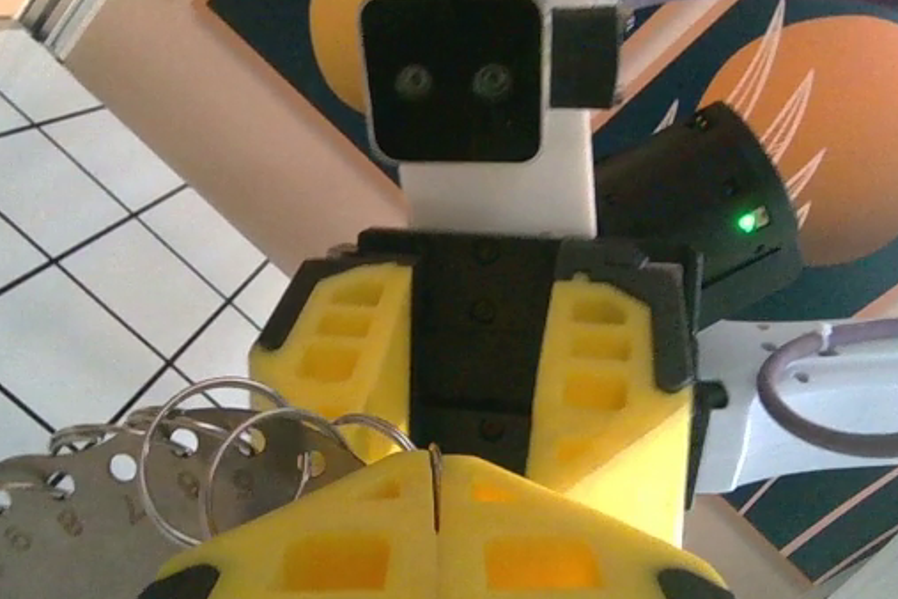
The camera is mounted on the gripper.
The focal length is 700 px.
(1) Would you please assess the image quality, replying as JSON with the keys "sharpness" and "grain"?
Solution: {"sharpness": "slightly soft", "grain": "some visible"}
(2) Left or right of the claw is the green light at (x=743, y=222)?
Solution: right
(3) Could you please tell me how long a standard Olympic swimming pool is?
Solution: 50 metres
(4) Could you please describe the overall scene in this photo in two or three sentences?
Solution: A wrist camera looks past yellow and black gripper fingers towards another robot arm with similar yellow fingers and a black, rounded-square face with two round screws or lenses. Metal rings hang through holes in a numbered grey metal plate at the lower left. Behind them are white tiles with dark lines and a dark surface patterned with orange shapes and pale leaf-like lines.
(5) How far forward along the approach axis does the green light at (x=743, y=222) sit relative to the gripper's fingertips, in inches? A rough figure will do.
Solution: 6
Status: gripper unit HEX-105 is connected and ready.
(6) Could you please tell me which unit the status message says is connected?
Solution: HEX-105
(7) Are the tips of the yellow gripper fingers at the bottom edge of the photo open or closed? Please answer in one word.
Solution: Closed
